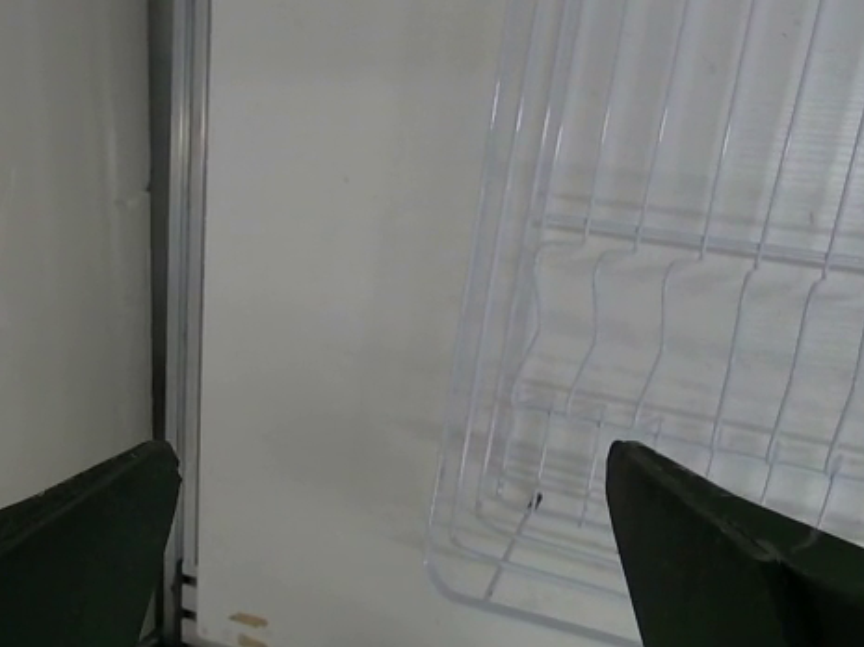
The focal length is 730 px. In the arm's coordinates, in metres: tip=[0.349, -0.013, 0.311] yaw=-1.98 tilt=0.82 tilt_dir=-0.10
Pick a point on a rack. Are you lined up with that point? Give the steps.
Rack: pixel (736, 257)
Spot straight below the gripper: (562, 348)
Error right in the image ≈ 0.093 m
Error up in the image ≈ 0.051 m
Image right, in the arm's axes = (cos(yaw), sin(yaw)) = (cos(-1.98), sin(-1.98)) = (-0.398, -0.917)
Image up, in the arm's axes = (-sin(yaw), cos(yaw)) = (0.917, -0.398)
Move = error right * image right + error up * image up = 0.093 * (-0.398, -0.917) + 0.051 * (0.917, -0.398) = (0.010, -0.106) m
Goal = tip + move = (0.349, -0.013) + (0.010, -0.106) = (0.359, -0.119) m
Distance to move = sqrt(0.010^2 + (-0.106)^2) = 0.106 m
Lined up (within 0.02 m)? 0.106 >= 0.02, so no
